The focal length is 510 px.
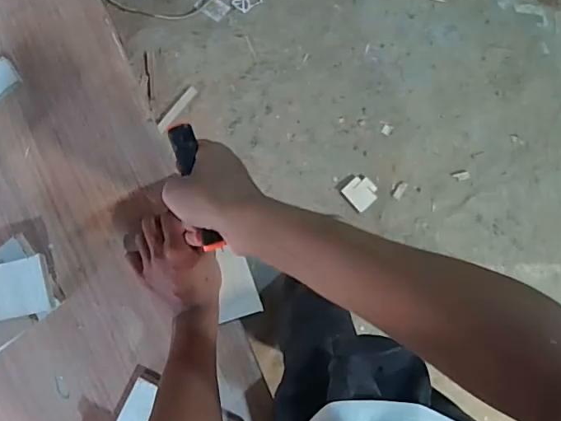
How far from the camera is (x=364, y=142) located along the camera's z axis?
138.5 centimetres

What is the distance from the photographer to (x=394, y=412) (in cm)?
48.0

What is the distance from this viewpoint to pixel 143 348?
0.604 m

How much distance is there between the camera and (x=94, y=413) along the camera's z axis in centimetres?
59.9

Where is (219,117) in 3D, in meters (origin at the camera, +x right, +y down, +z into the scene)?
(-0.159, -0.254, 1.352)

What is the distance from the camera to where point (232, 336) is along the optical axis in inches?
24.01

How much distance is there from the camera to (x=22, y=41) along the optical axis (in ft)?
1.925

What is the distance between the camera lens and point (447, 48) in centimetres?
138.5

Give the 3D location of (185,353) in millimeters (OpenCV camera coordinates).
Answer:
(-93, 140, 479)

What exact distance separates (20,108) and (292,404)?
1.634ft

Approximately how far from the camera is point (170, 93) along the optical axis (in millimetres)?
1346

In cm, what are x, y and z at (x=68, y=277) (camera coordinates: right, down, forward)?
(-26.7, 7.8, 59.8)

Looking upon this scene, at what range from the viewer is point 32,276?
546mm
